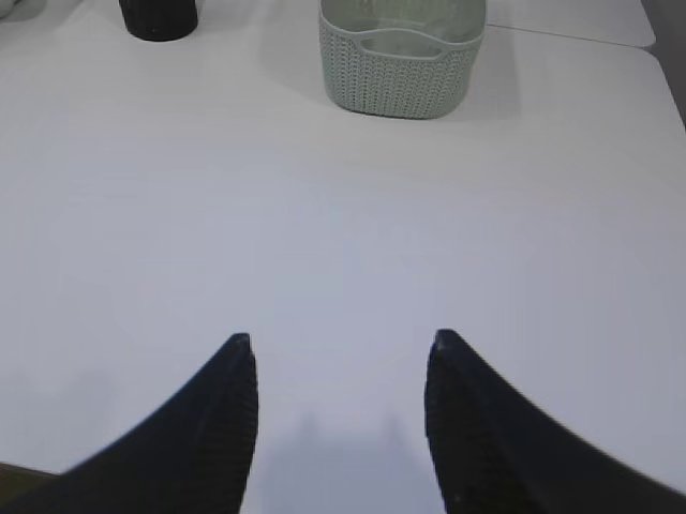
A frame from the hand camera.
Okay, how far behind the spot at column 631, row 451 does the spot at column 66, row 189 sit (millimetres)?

98

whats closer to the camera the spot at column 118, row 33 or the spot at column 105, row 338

spot at column 105, row 338

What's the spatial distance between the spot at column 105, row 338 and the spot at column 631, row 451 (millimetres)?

351

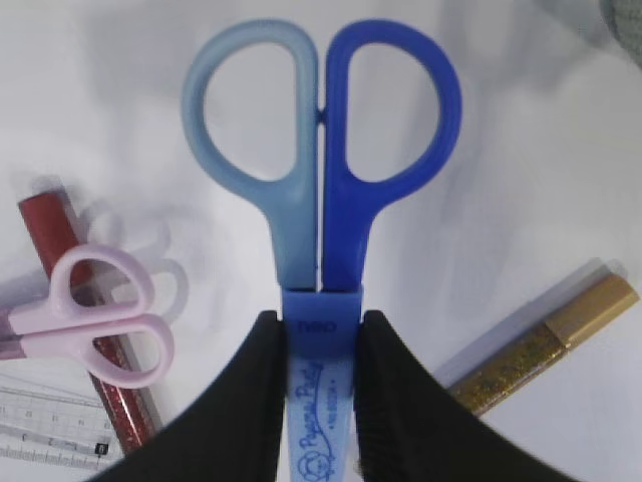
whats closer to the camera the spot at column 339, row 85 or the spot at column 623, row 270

spot at column 339, row 85

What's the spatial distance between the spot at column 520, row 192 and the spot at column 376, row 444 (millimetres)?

121

